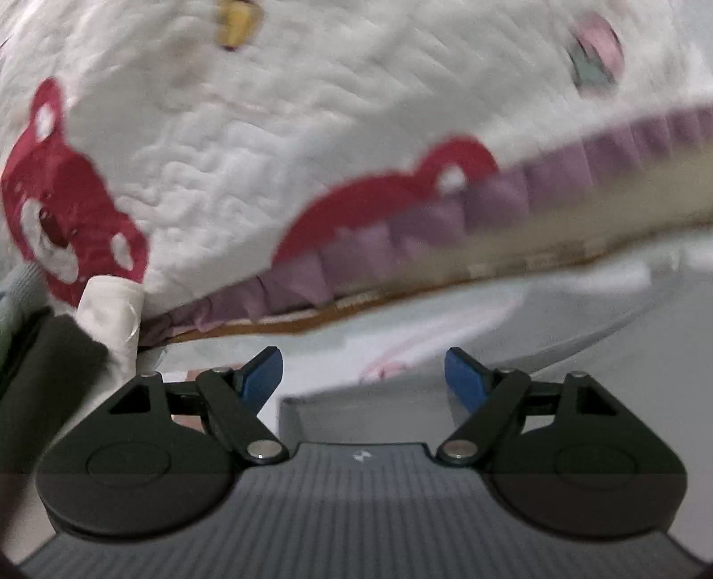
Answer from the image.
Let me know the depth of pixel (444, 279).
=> 28.7 cm
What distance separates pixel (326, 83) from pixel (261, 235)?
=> 12.5 cm
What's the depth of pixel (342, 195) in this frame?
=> 23.9 cm
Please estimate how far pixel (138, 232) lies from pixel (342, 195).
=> 18.8 cm
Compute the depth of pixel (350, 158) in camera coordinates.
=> 22.5 cm
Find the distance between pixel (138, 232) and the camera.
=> 25.0 cm
